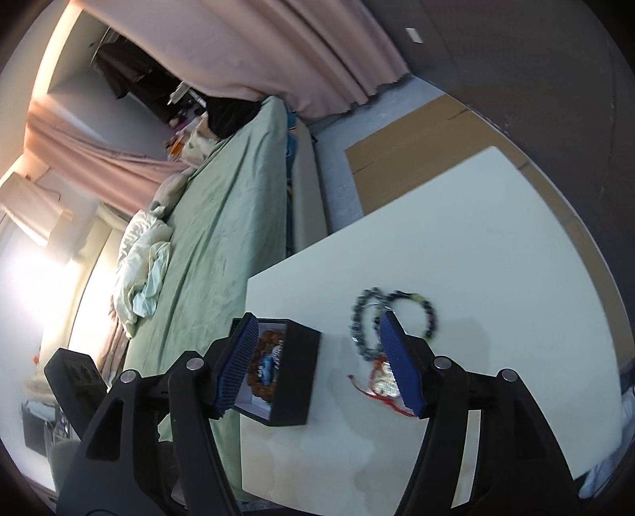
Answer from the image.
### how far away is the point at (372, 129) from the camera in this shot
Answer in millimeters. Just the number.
1233

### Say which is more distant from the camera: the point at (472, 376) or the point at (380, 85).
point at (380, 85)

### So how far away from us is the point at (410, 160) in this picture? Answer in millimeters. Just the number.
944

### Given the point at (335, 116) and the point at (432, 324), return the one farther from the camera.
point at (335, 116)

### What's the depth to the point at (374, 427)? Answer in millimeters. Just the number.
188

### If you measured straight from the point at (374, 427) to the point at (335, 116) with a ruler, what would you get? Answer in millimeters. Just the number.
1766

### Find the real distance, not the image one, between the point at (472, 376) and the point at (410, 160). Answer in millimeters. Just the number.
1042

